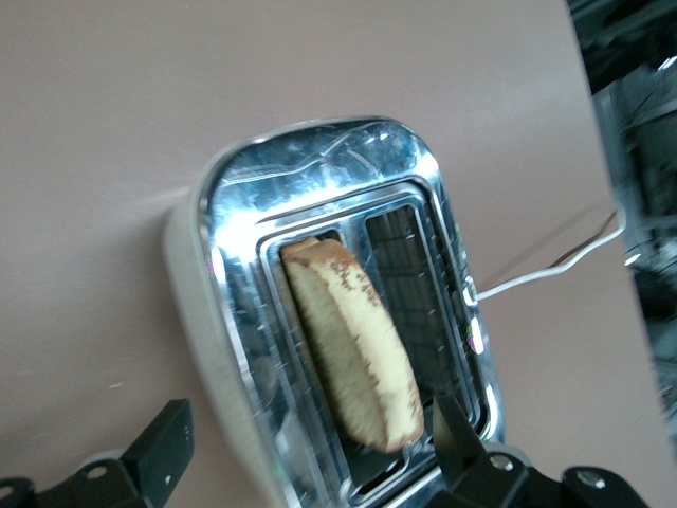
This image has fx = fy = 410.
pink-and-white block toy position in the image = no pink-and-white block toy in this image
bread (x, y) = column 353, row 345
